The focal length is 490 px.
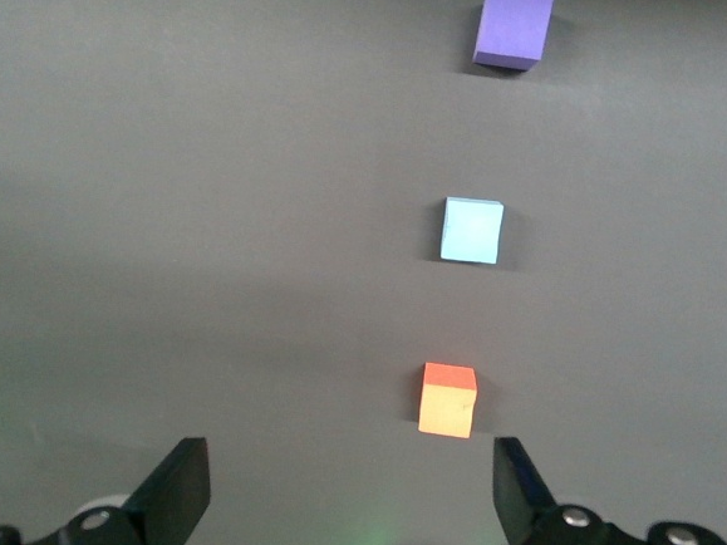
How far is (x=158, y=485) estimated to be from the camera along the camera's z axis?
0.123 m

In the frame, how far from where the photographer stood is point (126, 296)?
64.7 cm

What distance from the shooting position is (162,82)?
0.578 m

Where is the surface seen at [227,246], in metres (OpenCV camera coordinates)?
(-0.169, -0.032, 0.611)

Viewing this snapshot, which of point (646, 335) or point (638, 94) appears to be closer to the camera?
point (638, 94)

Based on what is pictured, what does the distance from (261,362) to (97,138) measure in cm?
34.5

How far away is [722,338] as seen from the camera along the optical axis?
54.8 cm

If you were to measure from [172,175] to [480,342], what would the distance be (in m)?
0.429

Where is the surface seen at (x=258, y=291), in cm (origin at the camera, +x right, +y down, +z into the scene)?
(-13.3, 2.5, 61.8)

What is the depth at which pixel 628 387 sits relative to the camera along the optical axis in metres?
0.576

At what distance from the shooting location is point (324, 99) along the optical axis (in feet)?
1.820

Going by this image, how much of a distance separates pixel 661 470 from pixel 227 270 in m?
0.601

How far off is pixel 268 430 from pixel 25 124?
0.497 metres

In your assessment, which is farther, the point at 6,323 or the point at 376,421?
the point at 6,323

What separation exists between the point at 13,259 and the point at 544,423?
73.3 centimetres

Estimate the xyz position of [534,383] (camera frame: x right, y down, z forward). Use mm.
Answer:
(211, 138, 593)

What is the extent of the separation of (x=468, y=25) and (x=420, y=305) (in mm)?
315

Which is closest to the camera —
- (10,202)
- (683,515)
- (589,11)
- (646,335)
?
(589,11)

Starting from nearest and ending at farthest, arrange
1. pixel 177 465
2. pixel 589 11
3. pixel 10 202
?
pixel 177 465, pixel 589 11, pixel 10 202

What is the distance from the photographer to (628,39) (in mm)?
497

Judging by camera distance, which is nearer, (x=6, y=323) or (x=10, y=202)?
(x=10, y=202)

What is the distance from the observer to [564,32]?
50.5cm

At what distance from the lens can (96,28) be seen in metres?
0.575
